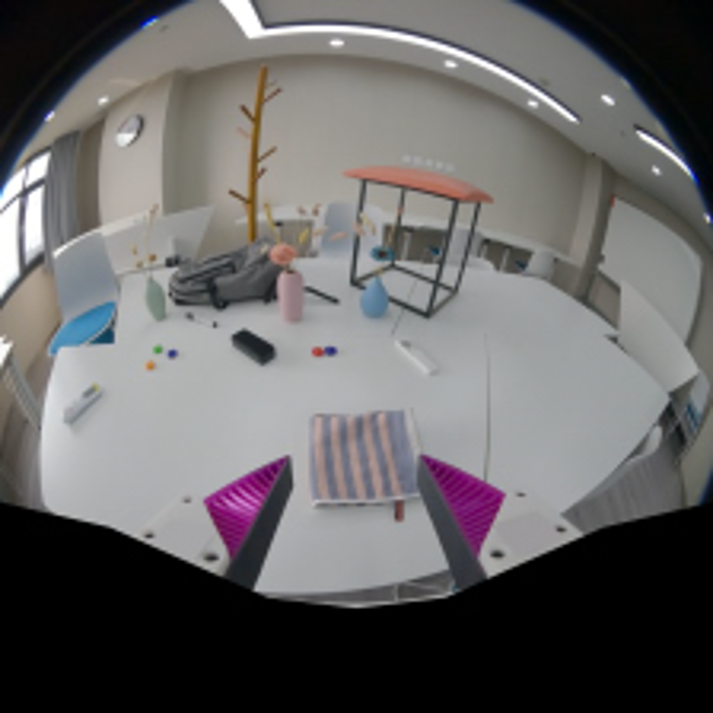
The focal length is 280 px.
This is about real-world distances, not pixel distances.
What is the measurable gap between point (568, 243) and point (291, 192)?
3941mm

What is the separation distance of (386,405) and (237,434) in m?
0.317

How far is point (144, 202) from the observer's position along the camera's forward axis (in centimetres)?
171.4

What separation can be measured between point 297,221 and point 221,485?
8.652ft

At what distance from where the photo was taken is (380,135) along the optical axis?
81.38 inches

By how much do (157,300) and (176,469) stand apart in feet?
1.949

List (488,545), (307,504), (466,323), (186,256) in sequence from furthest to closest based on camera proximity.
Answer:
(186,256), (466,323), (307,504), (488,545)

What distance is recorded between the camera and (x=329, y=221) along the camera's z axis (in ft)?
5.412

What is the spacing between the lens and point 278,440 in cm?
49.0

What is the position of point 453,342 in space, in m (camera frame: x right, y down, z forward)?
(0.298, -0.042, 0.825)

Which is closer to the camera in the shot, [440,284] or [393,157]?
[440,284]

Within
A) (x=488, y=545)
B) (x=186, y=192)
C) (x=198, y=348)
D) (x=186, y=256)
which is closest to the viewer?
(x=488, y=545)

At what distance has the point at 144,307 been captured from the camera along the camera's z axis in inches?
32.64

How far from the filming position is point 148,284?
686 mm

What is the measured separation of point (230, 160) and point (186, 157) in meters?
0.531

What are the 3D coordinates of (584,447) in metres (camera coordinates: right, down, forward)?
(0.598, 0.241, 0.511)

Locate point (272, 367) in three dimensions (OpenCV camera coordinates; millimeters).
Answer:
(-205, 29, 652)

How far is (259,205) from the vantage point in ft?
7.828

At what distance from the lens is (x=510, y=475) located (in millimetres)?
461

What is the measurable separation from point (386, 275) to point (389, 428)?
82.6 cm

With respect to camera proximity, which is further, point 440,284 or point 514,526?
point 440,284

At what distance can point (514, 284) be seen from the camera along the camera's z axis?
1.415 meters

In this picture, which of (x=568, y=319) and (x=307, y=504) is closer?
(x=307, y=504)
